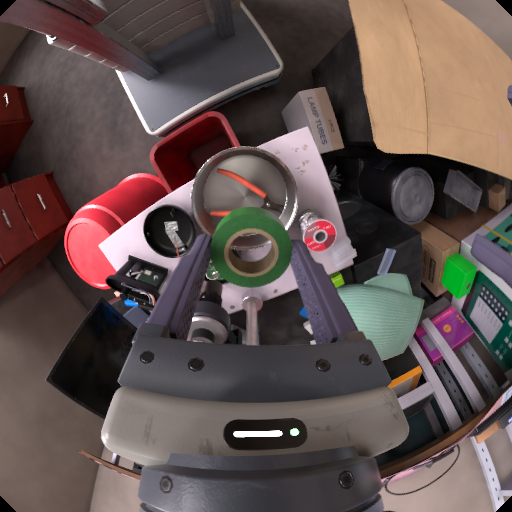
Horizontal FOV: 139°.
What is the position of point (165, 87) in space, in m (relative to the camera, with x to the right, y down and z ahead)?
(-0.323, -0.601, 0.536)

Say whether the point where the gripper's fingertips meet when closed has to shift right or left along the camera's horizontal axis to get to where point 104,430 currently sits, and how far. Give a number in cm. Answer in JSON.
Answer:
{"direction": "left", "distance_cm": 3.2}

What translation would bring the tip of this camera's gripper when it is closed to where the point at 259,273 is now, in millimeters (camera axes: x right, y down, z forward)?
(7, 22, -2)

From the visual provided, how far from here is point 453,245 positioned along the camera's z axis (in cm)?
44.5

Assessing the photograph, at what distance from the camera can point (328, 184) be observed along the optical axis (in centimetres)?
31.2

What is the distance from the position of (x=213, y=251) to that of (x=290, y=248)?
57mm

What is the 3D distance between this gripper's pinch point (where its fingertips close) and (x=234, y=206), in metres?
0.164

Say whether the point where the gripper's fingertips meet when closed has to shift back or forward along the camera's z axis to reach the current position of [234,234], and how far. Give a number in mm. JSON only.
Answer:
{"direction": "back", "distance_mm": 19}

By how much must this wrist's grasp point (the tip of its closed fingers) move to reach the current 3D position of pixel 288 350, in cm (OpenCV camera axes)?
(1.4, 3.7, -10.8)

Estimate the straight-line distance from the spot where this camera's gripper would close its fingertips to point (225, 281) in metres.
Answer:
0.219

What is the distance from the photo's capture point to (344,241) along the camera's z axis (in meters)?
0.359

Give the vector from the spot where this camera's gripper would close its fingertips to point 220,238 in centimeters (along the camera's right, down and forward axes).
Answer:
(-2.2, -0.5, -1.8)

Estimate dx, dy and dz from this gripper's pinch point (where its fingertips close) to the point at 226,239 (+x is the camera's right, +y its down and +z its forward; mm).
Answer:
(-17, -4, -17)

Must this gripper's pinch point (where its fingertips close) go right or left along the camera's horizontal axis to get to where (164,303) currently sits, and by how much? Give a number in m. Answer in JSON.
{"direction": "left", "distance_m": 0.037}

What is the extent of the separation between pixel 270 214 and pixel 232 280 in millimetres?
60

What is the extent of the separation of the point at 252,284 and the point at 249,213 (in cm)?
5.9

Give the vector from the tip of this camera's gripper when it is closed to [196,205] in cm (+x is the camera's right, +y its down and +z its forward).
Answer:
(-8.2, -6.5, 12.2)

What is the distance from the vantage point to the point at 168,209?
1.053 feet

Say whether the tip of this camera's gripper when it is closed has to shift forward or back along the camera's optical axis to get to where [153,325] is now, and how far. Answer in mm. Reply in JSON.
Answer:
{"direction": "back", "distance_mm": 96}

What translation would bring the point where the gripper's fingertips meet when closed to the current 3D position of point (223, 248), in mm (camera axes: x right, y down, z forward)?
(-20, 2, -14)
